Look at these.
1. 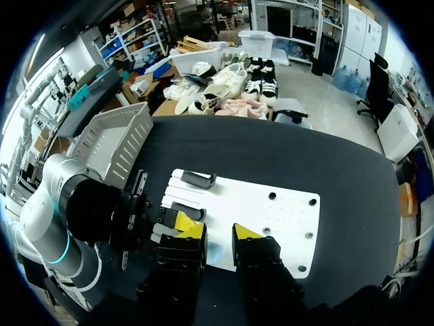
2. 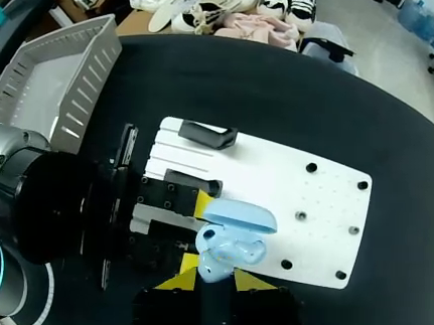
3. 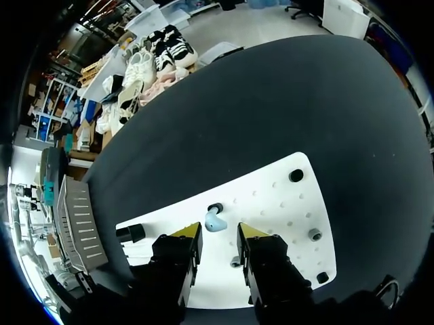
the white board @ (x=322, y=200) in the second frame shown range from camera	23.7 centimeters.
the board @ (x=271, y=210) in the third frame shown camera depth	12.2 centimeters.
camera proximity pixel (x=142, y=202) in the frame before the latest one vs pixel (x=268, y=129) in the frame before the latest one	Pixel (x=142, y=202) in the frame before the latest one.
